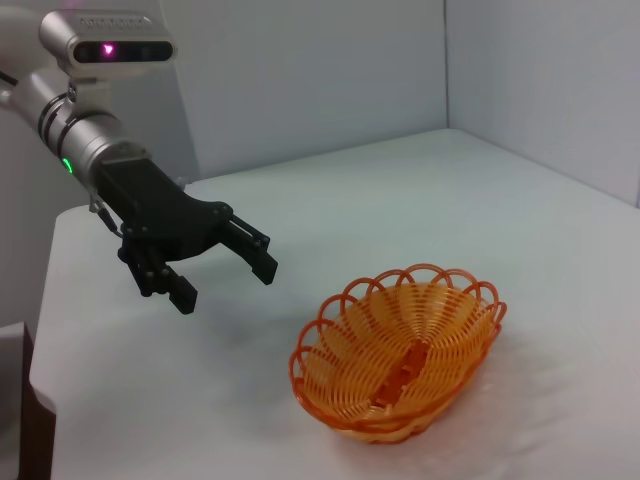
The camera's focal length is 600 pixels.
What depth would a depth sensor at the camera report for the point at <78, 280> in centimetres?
about 63.9 cm
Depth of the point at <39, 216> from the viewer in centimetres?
about 108.8 cm
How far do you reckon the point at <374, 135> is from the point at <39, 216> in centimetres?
about 61.5 cm
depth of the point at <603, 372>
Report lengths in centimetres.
about 41.7 cm
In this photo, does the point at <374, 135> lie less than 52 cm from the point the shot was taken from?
no
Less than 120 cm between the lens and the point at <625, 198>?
yes
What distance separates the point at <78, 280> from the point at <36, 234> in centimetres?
about 53.4 cm
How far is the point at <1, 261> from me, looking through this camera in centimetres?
about 109.6 cm
